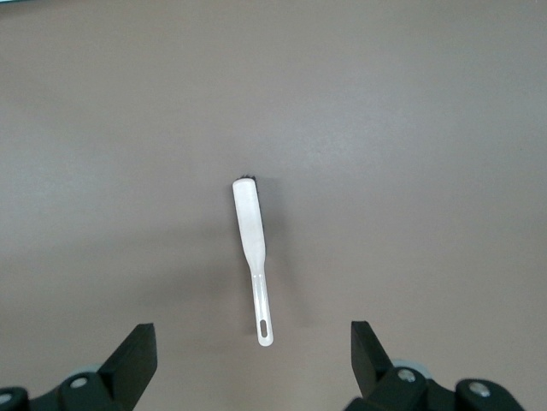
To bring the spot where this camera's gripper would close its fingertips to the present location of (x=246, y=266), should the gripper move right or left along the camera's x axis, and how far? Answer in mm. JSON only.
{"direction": "left", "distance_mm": 43}

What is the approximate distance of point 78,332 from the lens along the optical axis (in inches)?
24.66

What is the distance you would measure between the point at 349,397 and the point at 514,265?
15.43 inches

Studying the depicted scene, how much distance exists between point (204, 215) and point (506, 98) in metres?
0.57

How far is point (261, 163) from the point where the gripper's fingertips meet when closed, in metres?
0.45

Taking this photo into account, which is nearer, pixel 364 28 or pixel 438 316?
pixel 364 28

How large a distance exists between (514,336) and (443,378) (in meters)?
0.15

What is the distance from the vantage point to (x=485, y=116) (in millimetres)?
574

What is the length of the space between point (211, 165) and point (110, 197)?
0.642ft

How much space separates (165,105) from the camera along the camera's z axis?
58.4cm

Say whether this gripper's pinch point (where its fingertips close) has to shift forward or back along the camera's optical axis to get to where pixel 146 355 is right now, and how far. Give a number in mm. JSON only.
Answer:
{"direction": "back", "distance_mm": 25}

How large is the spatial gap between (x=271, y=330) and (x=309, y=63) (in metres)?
0.46

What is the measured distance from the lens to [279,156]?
588 mm

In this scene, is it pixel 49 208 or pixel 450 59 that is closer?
pixel 450 59

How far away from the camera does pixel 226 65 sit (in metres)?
0.58

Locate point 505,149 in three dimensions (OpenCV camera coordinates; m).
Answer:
(0.406, -0.101, 0.578)

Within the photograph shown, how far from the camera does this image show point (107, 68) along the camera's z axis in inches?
22.87

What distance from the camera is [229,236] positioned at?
604 mm

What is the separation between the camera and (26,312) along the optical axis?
0.62 m

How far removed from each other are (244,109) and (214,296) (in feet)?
1.13

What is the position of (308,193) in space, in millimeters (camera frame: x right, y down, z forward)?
(60, -25, 593)

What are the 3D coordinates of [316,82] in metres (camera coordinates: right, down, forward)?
(0.071, -0.216, 0.575)

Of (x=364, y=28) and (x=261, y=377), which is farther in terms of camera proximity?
(x=261, y=377)

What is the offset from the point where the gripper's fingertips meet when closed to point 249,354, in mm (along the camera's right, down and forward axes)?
(-39, 218, 460)

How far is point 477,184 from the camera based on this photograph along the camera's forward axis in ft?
1.92
